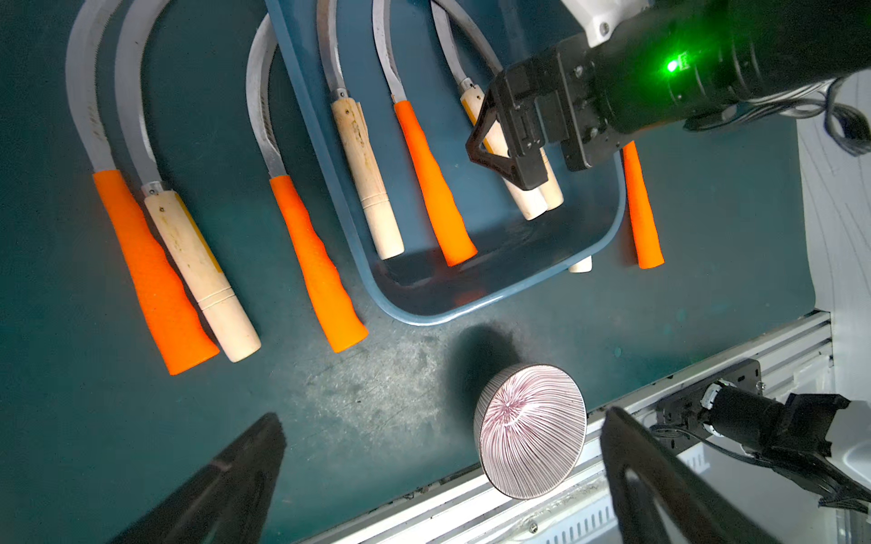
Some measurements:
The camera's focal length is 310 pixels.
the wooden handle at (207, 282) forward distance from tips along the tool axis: 13 cm
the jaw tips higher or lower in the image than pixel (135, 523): higher
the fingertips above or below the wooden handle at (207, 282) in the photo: below
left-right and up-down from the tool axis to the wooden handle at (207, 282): left 16 cm and down 2 cm
